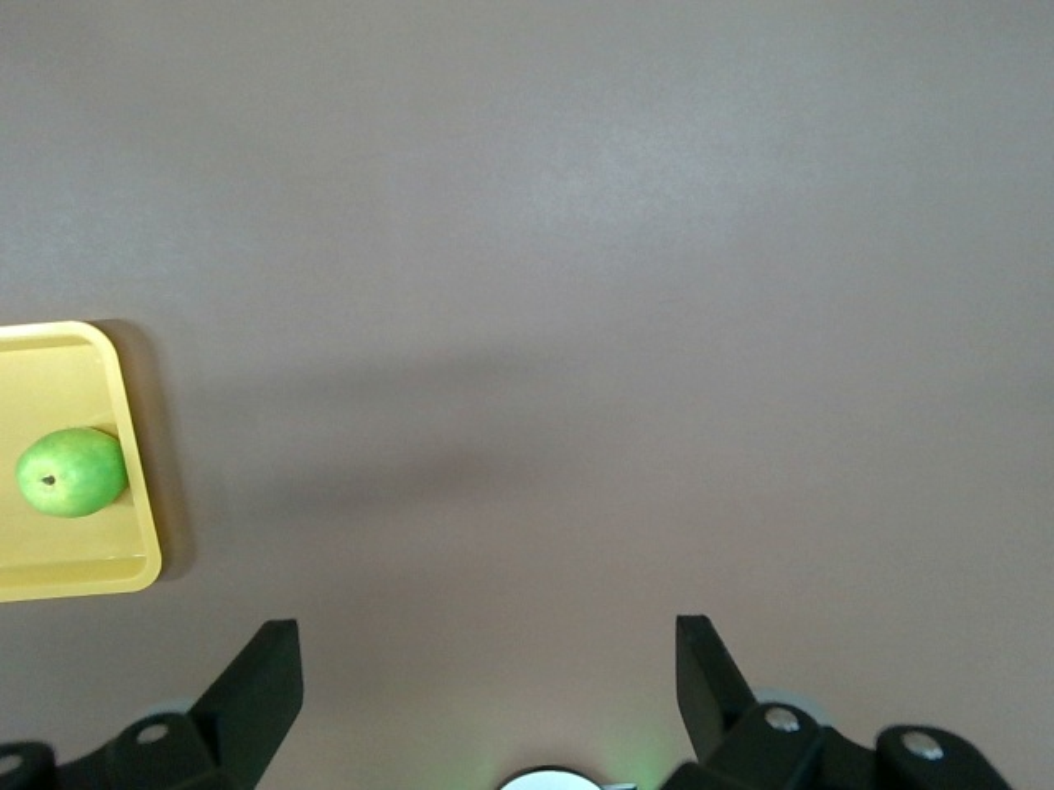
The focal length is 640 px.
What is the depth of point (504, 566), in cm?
63.5
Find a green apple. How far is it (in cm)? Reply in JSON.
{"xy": [71, 473], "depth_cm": 54.6}
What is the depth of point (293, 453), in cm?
61.2
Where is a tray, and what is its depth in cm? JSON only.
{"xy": [60, 369], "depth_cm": 59.2}
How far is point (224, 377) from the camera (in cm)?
59.7
